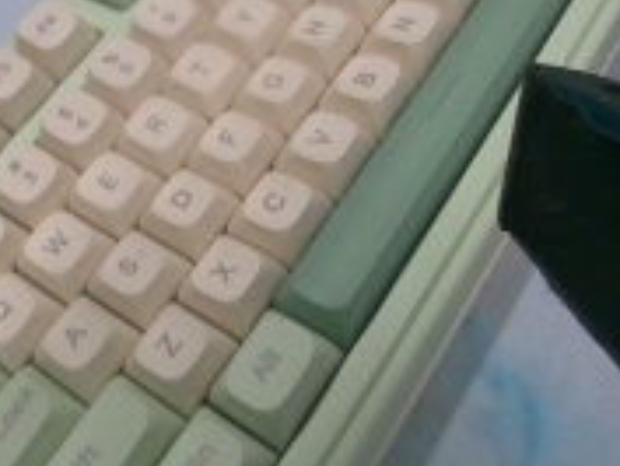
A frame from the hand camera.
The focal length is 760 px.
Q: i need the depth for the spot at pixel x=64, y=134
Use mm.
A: 178
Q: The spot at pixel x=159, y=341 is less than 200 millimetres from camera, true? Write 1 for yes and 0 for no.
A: 1
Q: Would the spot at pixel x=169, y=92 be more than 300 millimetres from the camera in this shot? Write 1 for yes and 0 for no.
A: 0
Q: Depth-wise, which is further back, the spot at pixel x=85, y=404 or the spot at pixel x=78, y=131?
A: spot at pixel x=78, y=131
